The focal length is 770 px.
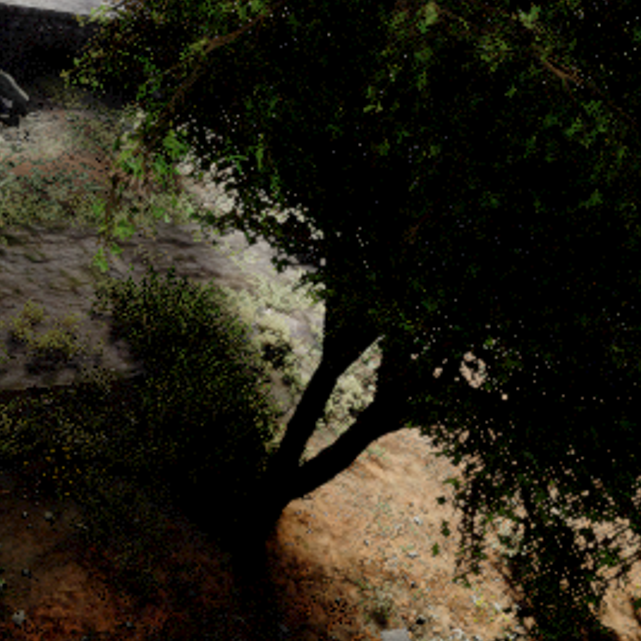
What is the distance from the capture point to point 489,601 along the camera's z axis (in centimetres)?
835

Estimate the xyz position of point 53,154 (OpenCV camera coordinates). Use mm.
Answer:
(-5010, -3095, 13820)

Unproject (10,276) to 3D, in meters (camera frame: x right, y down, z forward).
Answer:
(-4.01, -0.56, 9.45)

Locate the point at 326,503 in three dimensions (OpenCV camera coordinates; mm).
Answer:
(29, 2030, 8508)

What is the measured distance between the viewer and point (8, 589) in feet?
18.5

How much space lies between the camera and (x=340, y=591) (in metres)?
7.40

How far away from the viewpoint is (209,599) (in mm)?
6537

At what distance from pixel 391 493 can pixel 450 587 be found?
135 cm

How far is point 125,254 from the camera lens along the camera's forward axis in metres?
11.4

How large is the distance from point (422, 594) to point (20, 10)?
45.0 ft

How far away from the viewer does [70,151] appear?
561 inches

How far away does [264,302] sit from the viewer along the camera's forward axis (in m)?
12.1

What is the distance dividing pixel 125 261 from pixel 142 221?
1.48 meters

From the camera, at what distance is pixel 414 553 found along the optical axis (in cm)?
841

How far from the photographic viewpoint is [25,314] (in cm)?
877

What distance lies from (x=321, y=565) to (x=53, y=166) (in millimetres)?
9133

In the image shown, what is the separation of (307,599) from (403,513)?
2.19 metres

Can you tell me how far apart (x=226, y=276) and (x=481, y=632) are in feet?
22.2
